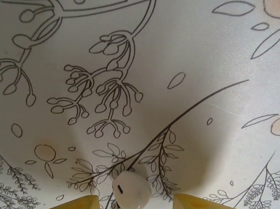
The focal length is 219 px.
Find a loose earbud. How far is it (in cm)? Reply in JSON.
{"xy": [131, 190], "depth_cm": 8.5}
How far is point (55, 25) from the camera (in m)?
0.062
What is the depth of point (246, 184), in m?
0.092
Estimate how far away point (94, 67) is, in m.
0.068
